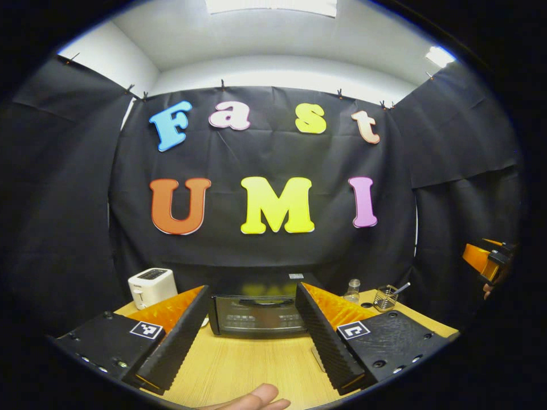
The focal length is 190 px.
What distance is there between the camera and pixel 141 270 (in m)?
0.667

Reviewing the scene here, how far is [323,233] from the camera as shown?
2.548ft

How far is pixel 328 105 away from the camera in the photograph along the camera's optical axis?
884 mm

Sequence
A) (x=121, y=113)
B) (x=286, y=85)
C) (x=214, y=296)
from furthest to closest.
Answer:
(x=286, y=85)
(x=121, y=113)
(x=214, y=296)

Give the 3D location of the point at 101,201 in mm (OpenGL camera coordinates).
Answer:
(-786, 22, -555)

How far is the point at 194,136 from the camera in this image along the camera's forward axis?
0.784m

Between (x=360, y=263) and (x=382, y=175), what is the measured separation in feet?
1.728

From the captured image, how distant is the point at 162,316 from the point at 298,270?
2.376 feet

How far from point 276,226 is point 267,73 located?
115.9cm

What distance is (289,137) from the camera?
85.1cm

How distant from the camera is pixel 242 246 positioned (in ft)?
2.473

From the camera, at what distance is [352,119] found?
0.884 meters

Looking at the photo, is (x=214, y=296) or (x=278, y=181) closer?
(x=214, y=296)

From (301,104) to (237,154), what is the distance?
502 millimetres

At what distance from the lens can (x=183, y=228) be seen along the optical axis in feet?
2.387

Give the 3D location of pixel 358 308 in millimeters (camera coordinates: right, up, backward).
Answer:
(57, -74, -89)

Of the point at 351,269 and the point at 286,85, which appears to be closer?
the point at 351,269

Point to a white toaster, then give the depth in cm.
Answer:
(152,286), 44.7 cm

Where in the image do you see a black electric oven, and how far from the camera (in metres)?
[258,313], 0.401 metres

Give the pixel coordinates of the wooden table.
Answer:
[235,364]
